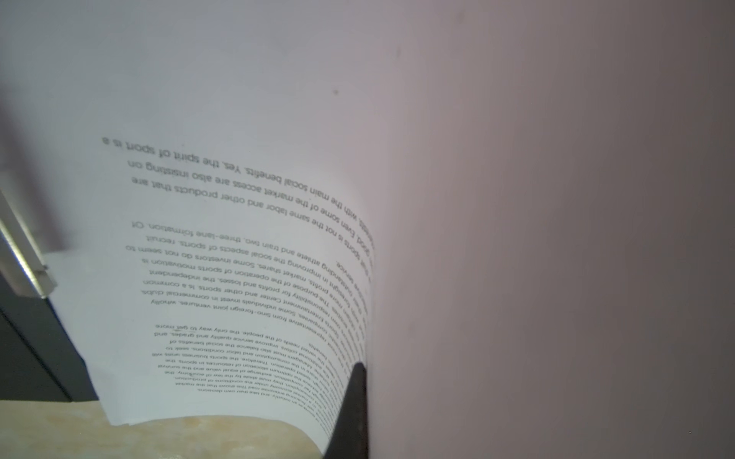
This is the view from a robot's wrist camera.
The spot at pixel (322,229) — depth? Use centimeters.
approx. 12.3 cm
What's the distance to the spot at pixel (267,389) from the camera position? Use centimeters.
approx. 18.6 cm
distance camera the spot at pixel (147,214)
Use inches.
approx. 4.3 in
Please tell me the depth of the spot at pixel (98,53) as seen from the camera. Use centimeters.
approx. 8.0 cm
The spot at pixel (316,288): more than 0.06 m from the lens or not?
yes
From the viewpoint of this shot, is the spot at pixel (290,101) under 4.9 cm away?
no
